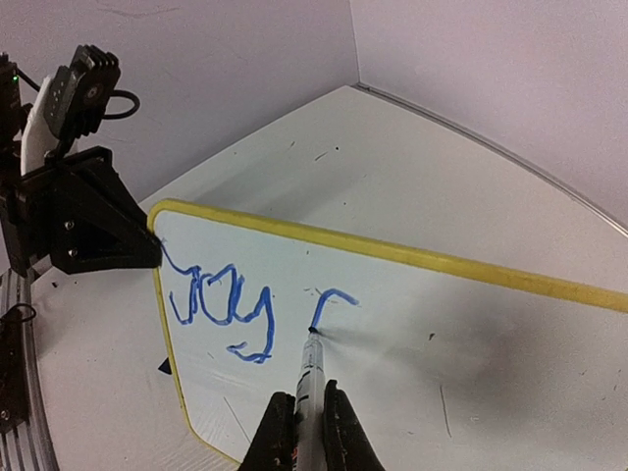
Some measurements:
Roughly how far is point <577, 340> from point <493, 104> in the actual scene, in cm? 46.1 cm
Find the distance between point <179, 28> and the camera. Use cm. 42.0 cm
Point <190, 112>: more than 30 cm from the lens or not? yes
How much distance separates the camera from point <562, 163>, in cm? 38.8 cm
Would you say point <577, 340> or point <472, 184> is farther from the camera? point <472, 184>
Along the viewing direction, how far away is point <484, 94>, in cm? 44.4 cm
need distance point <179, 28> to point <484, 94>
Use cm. 47.6 cm
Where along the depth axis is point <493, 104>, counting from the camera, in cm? 44.2 cm
